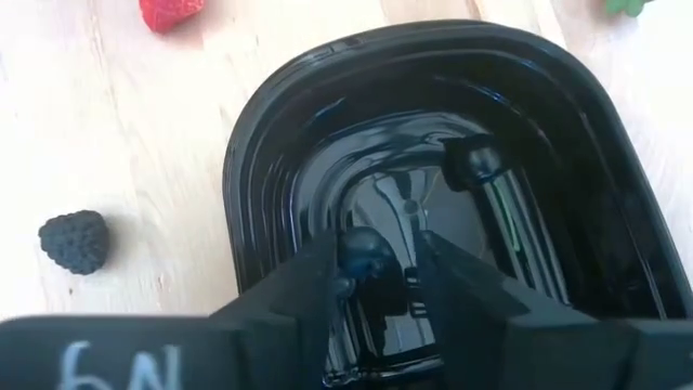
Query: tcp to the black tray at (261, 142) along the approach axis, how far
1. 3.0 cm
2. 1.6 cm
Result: 1
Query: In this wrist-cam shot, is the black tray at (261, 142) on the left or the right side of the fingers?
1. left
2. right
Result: 1
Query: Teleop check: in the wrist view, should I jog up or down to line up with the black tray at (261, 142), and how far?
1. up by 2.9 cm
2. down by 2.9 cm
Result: 1
